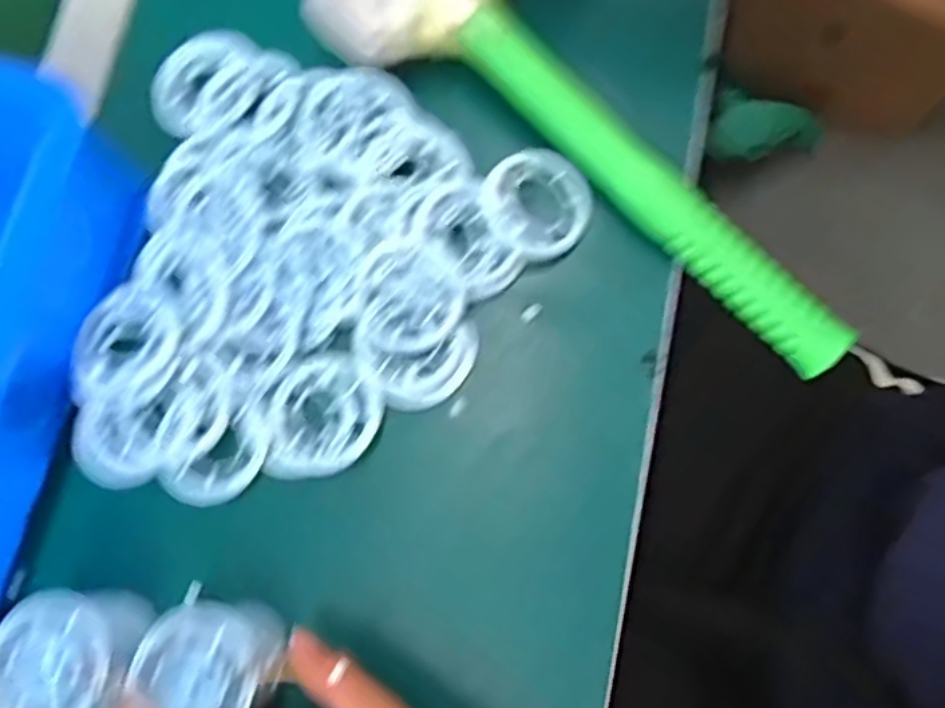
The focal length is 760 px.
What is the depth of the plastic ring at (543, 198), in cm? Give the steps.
Opposite edges: (497, 163), (577, 244)
Physical size ≈ 6.1 cm
Apparent size = √((577 − 497)² + (244 − 163)²) = 114 px
Depth = focal length × physical size / apparent size = 760 × 6.1 / 114 = 40.7 cm
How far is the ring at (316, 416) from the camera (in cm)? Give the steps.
Opposite edges: (327, 353), (327, 476)
Physical size ≈ 6.4 cm
Apparent size = 476 − 353 = 123 px
Depth = focal length × physical size / apparent size = 760 × 6.4 / 123 = 39.5 cm
